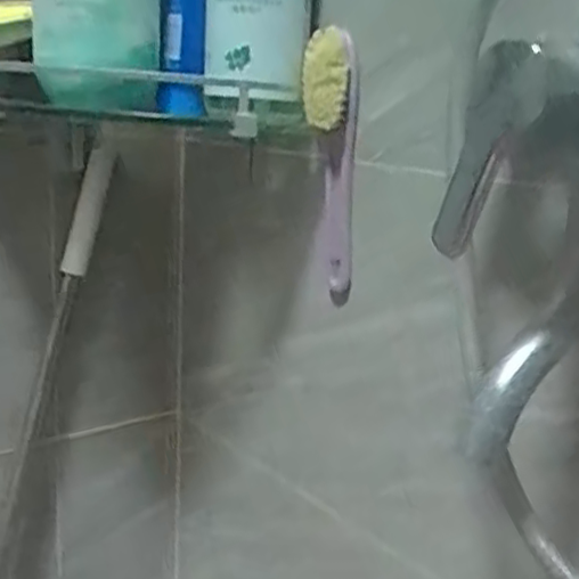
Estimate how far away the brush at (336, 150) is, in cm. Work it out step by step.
Opposite edges: (326, 26), (345, 302)
True span across the view ~ 22.8 cm
Span in the image = sqrt((345 - 326)**2 + (302 - 26)**2) = 277 px
Focal length ~ 760 px
Distance = focal length * true span / span in the image = 760 * 22.8 / 277 = 62.6 cm
